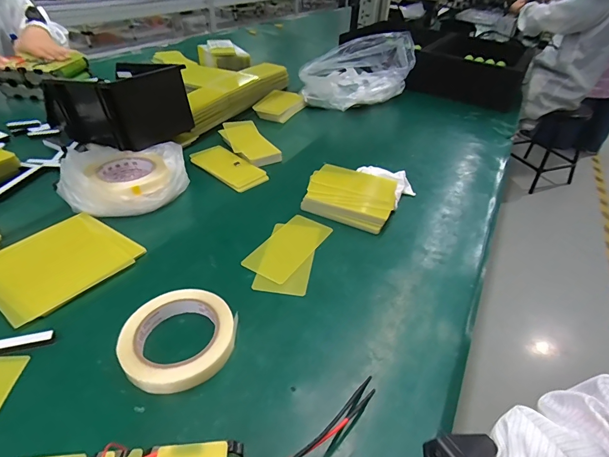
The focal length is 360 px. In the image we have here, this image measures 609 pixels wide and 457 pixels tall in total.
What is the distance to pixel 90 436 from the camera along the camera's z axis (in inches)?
12.63

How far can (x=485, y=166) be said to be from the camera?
708mm

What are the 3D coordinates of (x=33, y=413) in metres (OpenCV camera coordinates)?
(-0.241, 0.166, 0.337)

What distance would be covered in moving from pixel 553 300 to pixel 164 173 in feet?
4.952

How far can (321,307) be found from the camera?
43.8 cm

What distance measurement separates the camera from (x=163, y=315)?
0.413m

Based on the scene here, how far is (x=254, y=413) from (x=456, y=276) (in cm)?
30.4

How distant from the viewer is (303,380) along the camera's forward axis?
1.191 ft

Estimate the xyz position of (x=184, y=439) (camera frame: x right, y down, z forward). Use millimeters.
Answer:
(-103, 184, 320)

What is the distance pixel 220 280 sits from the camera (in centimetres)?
46.4

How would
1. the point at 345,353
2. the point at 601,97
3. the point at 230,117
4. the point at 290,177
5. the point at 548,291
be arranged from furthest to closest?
the point at 601,97
the point at 548,291
the point at 230,117
the point at 290,177
the point at 345,353

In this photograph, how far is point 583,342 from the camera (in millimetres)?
1265

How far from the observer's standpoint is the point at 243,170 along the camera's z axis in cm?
66.1

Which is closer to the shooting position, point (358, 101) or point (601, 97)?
point (358, 101)

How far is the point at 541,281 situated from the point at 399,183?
3.904 ft

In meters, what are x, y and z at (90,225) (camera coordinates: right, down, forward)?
(-0.301, -0.004, 0.529)

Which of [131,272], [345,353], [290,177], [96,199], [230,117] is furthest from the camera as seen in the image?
[230,117]

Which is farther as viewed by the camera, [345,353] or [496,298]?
[496,298]

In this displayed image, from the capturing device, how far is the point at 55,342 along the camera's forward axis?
388 mm

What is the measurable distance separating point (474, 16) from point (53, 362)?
2.294 m

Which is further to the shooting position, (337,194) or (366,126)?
(366,126)

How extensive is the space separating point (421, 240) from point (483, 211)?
0.134 meters

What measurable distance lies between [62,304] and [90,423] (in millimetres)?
156
